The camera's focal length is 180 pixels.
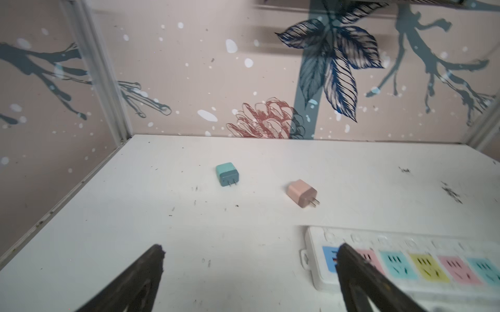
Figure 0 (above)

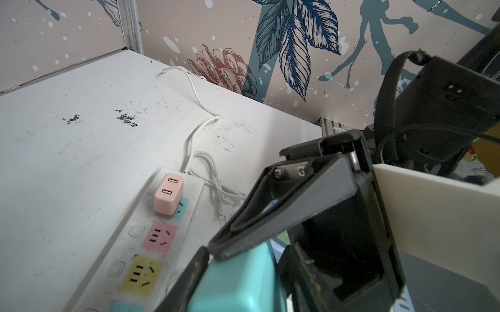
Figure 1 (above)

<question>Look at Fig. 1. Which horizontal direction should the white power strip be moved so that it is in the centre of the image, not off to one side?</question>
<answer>Right</answer>
